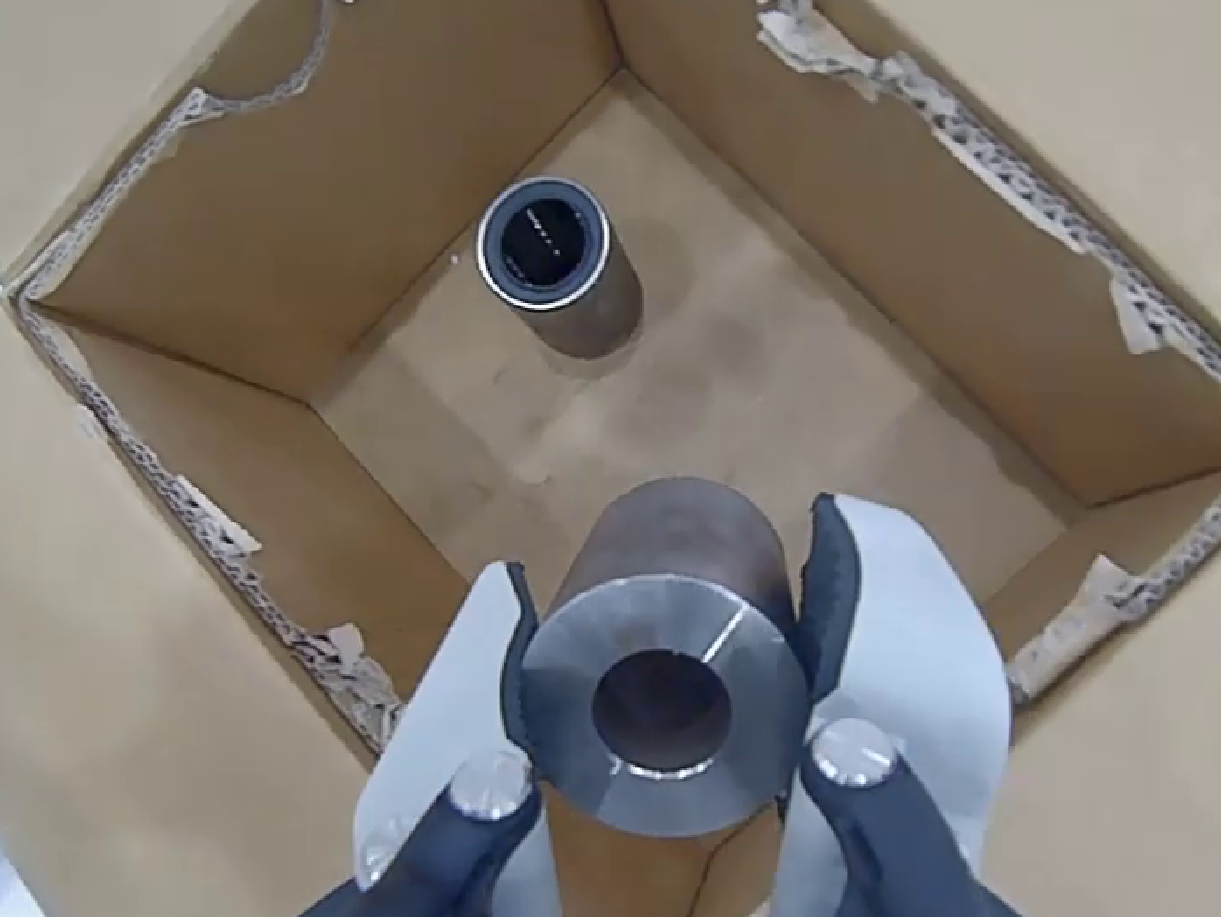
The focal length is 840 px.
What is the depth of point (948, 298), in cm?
29.2
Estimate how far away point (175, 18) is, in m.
0.24
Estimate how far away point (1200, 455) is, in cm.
23.3
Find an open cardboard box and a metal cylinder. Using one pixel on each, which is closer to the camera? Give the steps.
Open cardboard box: pixel (438, 119), depth ~ 32.1 cm
Metal cylinder: pixel (669, 711), depth ~ 10.4 cm
Comparison: 10.4 < 32.1
Answer: metal cylinder
